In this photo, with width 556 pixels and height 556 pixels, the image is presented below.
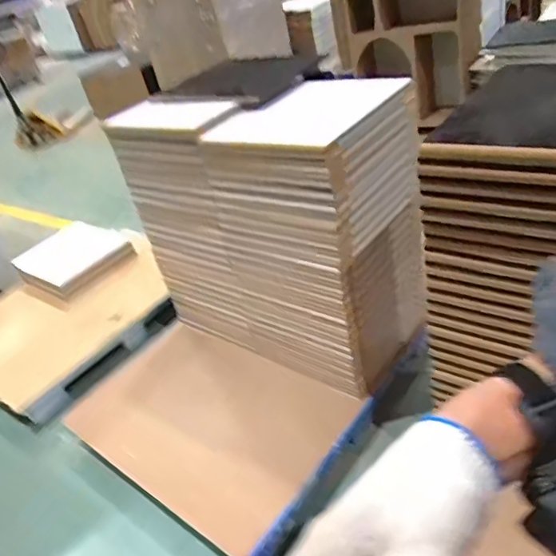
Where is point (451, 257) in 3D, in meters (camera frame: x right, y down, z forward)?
(0.392, -0.046, 1.177)

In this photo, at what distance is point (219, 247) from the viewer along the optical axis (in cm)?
184.2

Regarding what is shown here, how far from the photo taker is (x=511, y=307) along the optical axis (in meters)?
1.164

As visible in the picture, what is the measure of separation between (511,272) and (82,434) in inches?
61.00

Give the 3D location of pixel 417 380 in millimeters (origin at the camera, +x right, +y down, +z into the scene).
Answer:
(523, 385, 1958)

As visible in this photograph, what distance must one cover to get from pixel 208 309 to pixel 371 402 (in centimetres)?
77.2

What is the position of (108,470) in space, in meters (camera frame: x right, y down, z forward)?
(-0.636, 0.719, 1.954)

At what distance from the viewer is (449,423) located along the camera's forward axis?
0.979 feet

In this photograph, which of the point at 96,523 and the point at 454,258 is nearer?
the point at 454,258

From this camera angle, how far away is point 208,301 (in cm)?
211.1

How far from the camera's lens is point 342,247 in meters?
1.459

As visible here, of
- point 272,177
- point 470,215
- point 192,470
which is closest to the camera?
point 470,215

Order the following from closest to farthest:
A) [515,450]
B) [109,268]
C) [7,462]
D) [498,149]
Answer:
[515,450] < [498,149] < [7,462] < [109,268]

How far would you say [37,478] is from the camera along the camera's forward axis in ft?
6.862

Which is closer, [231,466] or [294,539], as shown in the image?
[294,539]

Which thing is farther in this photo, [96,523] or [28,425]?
[28,425]

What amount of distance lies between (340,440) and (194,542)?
0.544 metres

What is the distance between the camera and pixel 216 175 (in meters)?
1.626

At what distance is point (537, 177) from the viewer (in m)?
0.948

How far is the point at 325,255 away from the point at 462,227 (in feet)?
1.526

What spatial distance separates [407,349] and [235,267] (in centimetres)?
86.2

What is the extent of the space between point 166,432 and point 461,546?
1709 mm

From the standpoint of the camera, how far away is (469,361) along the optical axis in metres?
1.315
